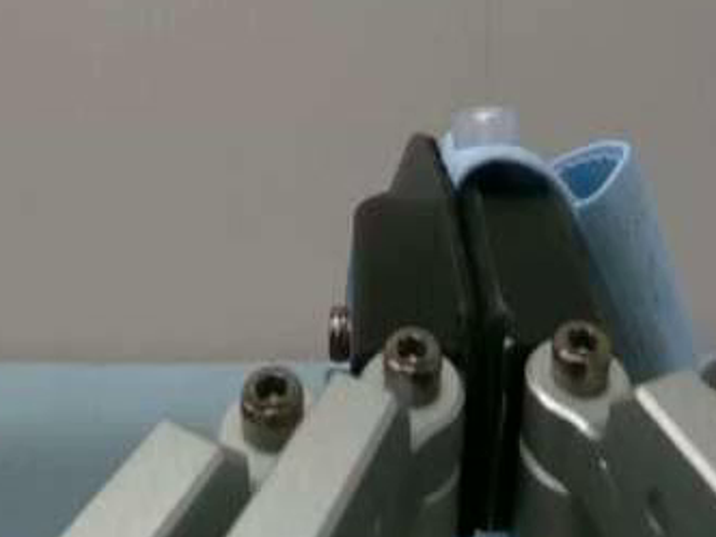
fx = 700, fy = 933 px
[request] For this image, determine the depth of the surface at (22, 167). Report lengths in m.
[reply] 0.676 m.
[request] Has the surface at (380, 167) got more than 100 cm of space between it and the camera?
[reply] No.
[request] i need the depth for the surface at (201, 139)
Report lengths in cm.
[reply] 67.3 cm.
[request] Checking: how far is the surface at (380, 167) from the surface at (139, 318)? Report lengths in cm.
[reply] 25.9 cm.
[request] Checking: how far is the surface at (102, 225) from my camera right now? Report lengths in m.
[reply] 0.682 m.
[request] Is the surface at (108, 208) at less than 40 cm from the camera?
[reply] No.
